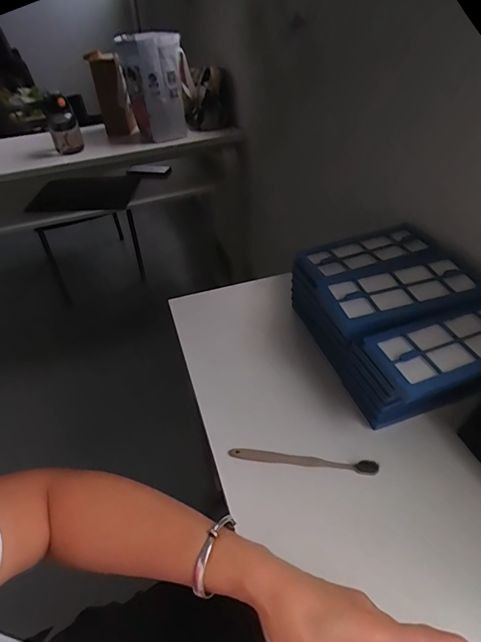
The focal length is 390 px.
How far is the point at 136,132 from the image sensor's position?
129.9 cm

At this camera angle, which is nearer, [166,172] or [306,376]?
[306,376]

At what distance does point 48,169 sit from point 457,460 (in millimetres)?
1154

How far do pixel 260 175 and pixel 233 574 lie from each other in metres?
1.45

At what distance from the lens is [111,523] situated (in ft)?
1.07

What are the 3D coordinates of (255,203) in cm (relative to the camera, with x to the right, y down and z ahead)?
(6.0, -48.2, 160.9)

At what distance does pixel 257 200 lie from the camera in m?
1.60

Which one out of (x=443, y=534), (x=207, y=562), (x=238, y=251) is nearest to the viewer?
(x=207, y=562)

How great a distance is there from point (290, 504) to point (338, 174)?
1429 mm

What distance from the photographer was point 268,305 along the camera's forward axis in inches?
26.80

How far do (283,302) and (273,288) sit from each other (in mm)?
37

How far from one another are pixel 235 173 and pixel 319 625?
142.3 centimetres

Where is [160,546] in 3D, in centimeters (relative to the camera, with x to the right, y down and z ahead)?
(-6.7, 18.9, 32.6)

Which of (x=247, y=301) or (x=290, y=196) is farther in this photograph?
(x=290, y=196)

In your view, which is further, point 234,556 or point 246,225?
point 246,225

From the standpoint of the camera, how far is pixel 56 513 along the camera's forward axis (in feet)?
1.07

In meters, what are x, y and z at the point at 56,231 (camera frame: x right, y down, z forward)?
(-0.686, -0.332, 1.453)

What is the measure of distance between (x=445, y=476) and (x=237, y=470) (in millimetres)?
243

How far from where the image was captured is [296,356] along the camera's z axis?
622 millimetres

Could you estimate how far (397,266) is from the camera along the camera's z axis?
1.777 ft

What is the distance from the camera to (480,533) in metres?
0.43

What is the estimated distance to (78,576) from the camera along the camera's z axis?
0.56m

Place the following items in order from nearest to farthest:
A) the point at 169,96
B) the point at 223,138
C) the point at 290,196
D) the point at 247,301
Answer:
the point at 247,301
the point at 169,96
the point at 223,138
the point at 290,196
